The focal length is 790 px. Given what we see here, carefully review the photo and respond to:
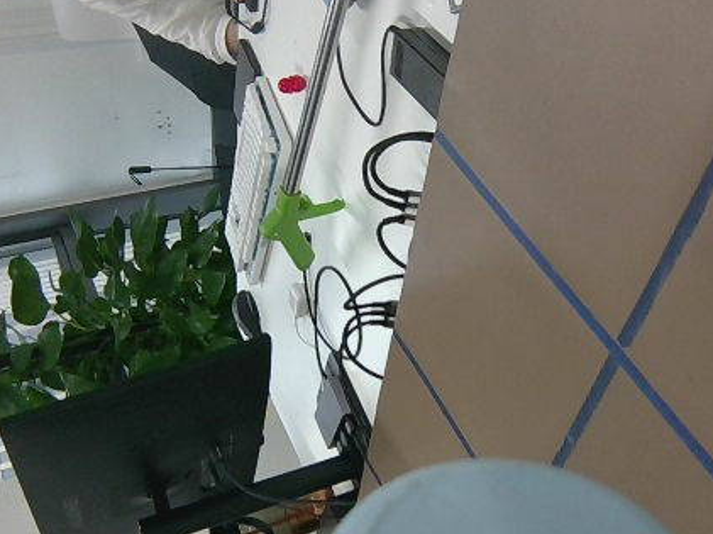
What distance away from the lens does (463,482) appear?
0.138m

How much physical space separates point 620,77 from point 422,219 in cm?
27.6

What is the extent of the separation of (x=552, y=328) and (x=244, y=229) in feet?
3.010

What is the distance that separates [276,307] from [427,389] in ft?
2.371

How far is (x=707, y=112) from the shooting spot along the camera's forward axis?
0.379m

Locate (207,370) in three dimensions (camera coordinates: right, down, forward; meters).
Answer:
(-0.180, 0.125, 0.969)

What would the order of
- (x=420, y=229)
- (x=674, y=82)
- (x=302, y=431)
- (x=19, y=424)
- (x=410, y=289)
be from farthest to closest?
(x=302, y=431), (x=19, y=424), (x=410, y=289), (x=420, y=229), (x=674, y=82)

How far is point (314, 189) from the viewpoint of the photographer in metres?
1.125

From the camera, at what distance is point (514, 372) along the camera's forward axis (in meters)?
0.600

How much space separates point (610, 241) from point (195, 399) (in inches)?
26.14

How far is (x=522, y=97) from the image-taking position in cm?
51.3

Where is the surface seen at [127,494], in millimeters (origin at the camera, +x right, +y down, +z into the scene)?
(-310, 310, 1093)

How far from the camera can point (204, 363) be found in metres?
0.957

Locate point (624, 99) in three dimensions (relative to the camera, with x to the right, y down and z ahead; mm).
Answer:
(148, -93, 429)

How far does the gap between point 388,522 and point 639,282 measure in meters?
0.359

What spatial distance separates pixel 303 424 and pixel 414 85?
0.864m

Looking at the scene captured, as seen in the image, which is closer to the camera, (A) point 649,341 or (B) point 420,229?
(A) point 649,341

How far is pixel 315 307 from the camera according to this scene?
1.228 m

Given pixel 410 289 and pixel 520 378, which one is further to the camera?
pixel 410 289

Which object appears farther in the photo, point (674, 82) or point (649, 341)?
point (649, 341)

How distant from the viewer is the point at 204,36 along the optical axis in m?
1.617

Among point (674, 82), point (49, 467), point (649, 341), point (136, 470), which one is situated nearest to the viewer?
point (674, 82)

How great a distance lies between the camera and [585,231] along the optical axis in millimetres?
485
